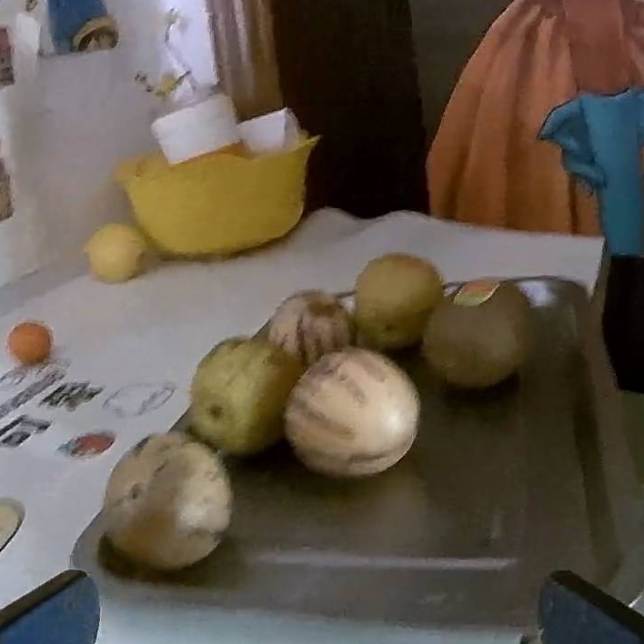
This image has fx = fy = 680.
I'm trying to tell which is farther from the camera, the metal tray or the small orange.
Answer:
the small orange
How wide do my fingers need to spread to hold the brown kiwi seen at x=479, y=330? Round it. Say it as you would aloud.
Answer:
five centimetres
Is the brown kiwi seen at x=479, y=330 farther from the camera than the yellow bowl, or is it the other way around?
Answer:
the yellow bowl
